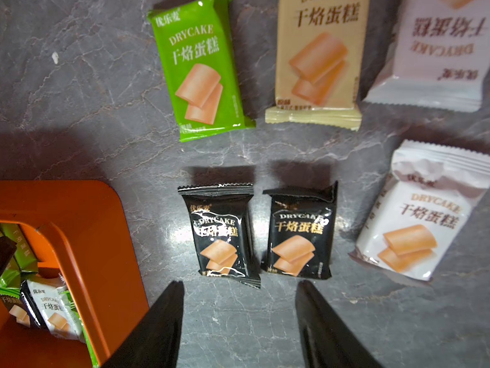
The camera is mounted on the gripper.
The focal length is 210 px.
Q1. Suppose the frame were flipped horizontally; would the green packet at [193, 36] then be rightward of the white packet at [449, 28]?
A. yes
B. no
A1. A

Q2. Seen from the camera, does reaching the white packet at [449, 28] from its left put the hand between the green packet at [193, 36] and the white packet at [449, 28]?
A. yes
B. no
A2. A

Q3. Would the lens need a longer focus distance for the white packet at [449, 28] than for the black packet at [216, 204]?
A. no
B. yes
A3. A

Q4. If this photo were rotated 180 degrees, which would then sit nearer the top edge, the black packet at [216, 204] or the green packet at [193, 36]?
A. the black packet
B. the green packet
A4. A

